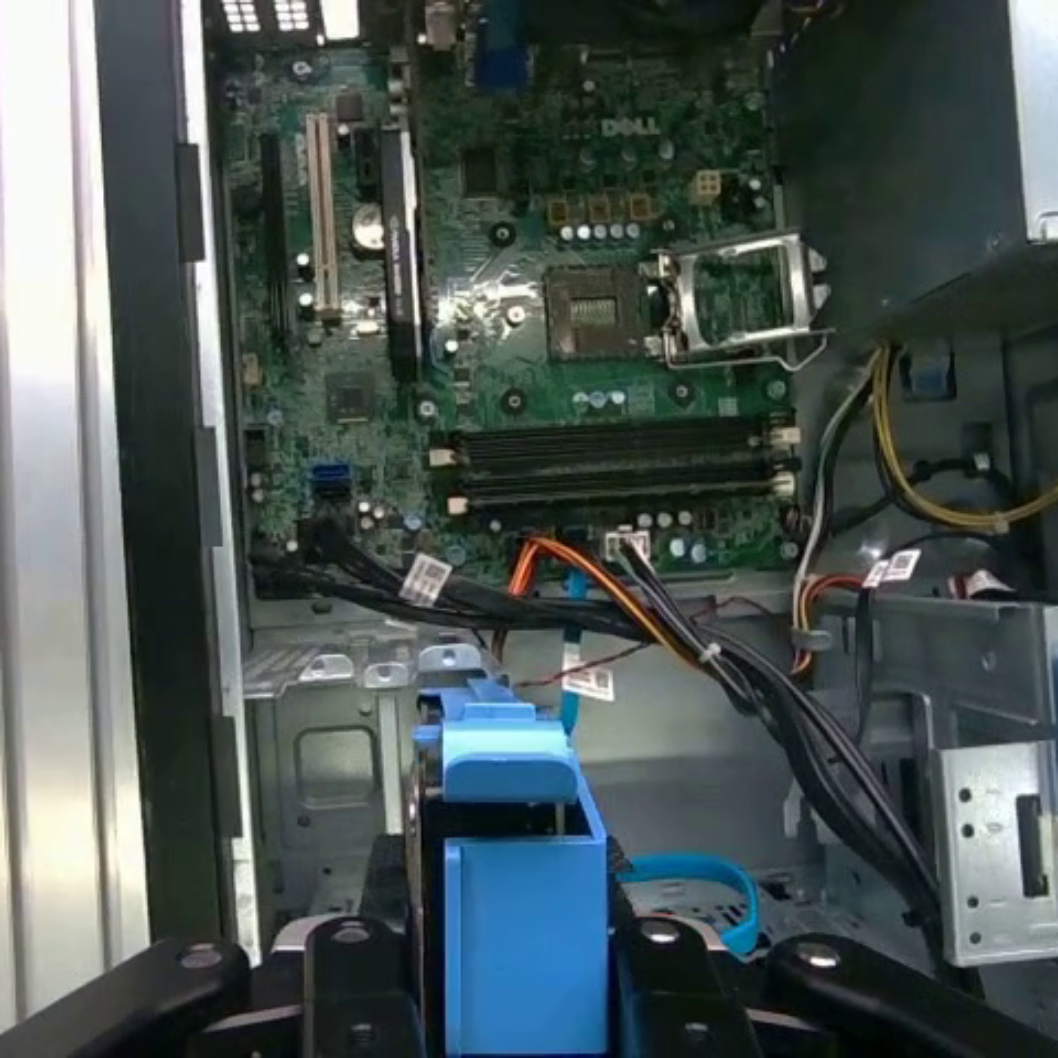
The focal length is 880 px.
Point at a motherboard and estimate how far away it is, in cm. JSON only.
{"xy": [461, 384], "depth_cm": 39.2}
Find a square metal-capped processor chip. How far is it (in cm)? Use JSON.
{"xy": [598, 320], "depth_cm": 39.3}
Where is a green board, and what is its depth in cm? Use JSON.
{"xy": [558, 177], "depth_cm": 39.6}
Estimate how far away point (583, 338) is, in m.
0.392
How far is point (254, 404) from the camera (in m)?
0.390
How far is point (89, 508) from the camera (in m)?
0.407
